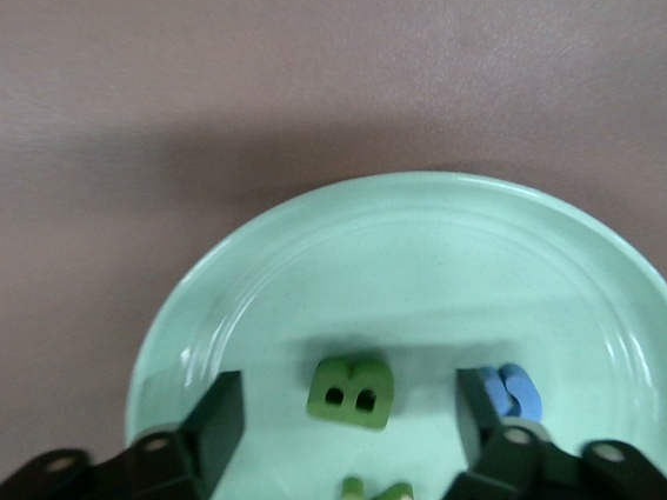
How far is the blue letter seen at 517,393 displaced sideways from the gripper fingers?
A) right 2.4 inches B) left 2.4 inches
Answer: A)
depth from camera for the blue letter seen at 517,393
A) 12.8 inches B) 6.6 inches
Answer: B)
